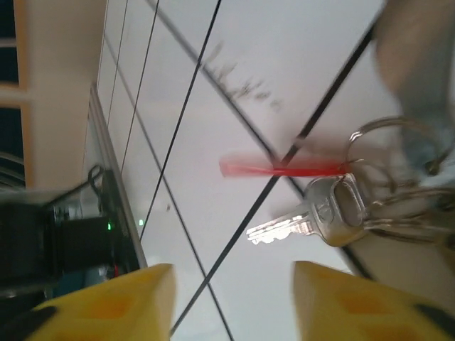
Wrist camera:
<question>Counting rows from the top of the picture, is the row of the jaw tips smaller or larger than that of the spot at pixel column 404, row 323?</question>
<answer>smaller</answer>
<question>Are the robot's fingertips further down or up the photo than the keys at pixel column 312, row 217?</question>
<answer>down</answer>
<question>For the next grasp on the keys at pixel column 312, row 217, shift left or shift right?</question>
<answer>right</answer>
